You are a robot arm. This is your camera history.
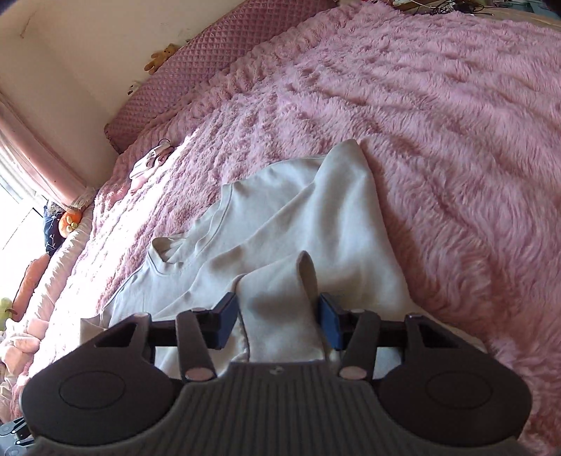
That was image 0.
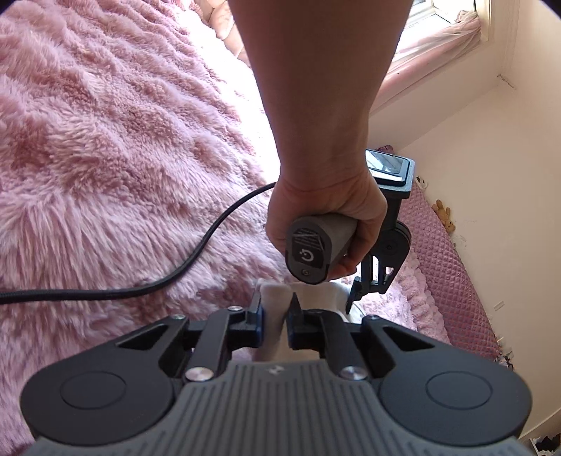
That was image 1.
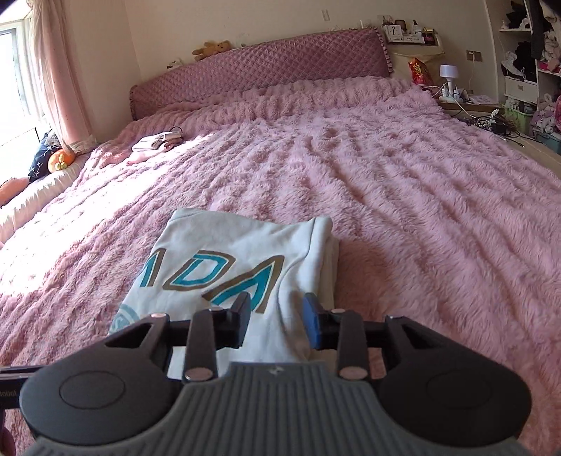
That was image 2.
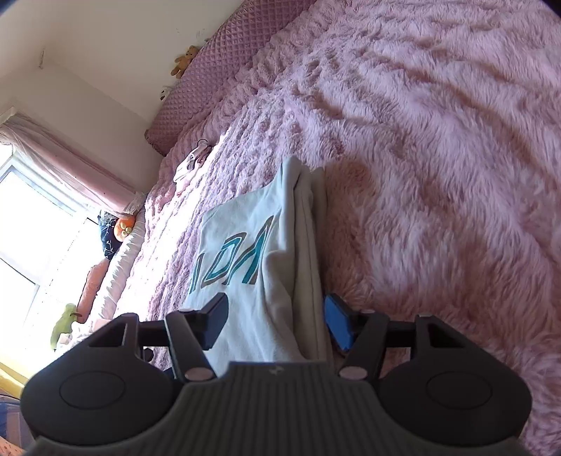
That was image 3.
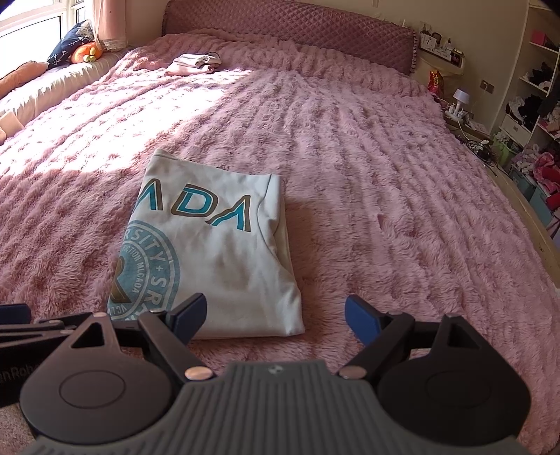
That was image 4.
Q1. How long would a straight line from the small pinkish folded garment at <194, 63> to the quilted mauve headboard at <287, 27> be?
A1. 91.4cm

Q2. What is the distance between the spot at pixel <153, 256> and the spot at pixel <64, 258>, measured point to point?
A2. 18.1cm

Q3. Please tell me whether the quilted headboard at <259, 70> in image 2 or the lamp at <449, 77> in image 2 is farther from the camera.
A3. The quilted headboard

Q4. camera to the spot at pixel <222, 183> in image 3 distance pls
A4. 67.6cm

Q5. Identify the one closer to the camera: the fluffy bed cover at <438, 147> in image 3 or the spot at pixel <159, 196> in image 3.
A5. The fluffy bed cover at <438, 147> in image 3

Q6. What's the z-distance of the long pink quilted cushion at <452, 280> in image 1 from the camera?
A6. 165.0cm

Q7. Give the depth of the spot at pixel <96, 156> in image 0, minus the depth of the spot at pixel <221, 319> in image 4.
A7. 136.7cm

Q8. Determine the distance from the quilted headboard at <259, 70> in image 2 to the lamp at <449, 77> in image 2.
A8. 124.8cm

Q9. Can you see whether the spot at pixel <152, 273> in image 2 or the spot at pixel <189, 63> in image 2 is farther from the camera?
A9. The spot at pixel <189, 63> in image 2

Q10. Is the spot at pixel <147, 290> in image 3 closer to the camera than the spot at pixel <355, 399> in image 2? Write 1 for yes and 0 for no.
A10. 0

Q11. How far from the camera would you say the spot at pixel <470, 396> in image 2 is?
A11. 4.2cm

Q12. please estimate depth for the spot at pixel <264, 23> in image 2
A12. 158.7cm

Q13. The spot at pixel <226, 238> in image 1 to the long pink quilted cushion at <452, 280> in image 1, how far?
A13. 203.1cm

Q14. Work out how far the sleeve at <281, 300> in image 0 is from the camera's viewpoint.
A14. 13.9cm

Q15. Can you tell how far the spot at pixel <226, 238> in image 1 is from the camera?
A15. 18.7cm

